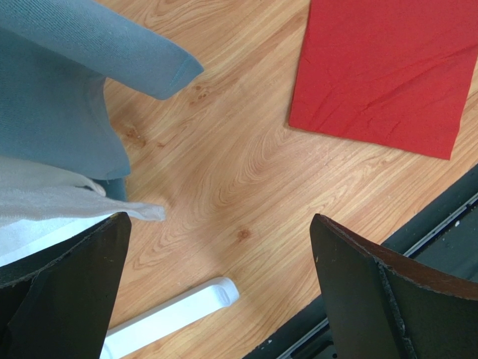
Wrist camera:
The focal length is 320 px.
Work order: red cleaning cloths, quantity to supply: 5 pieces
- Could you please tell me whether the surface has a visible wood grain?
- Yes, it does.
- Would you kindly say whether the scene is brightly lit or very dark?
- The scene is brightly lit.
- What is the separation between the fingertips and the teal cloth seen at [11, 89]?
- approximately 115 millimeters
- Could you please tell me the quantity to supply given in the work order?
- The work order gives a quantity of 5 pieces.
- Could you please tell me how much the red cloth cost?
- I'm sorry, but the price of the red cloth can't be told from the photo.
